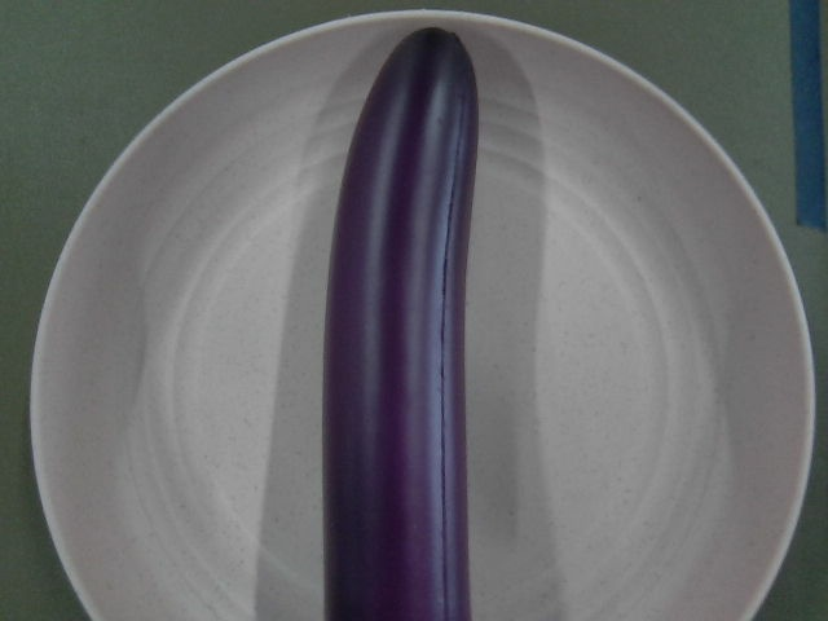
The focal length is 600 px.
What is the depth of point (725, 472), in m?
0.179
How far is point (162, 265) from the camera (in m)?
0.198
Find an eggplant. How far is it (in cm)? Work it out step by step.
Location: (395, 401)
Edges: (327, 323), (463, 326)
Size in pixels = √((463 − 327)² + (326 − 323)²) = 136 px
Physical size ≈ 3.7 cm
Distance from the camera = focal length × physical size / size in pixels = 600 × 3.7 / 136 = 16.3 cm
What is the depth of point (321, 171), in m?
0.205
